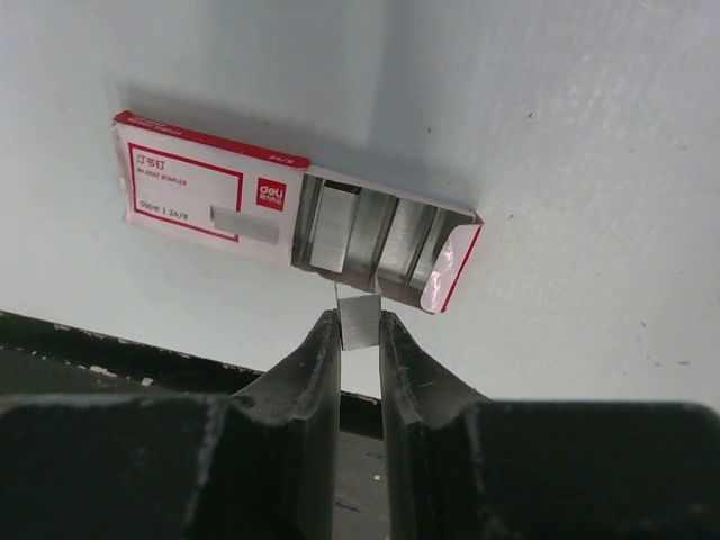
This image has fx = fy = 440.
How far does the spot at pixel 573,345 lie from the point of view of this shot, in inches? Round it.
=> approx. 7 inches
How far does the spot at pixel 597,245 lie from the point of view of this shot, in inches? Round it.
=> approx. 6 inches
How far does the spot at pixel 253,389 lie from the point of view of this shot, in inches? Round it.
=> approx. 3 inches
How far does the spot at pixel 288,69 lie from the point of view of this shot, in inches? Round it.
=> approx. 5 inches
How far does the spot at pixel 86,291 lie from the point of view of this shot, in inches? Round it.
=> approx. 8 inches
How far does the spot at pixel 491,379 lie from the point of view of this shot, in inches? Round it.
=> approx. 7 inches
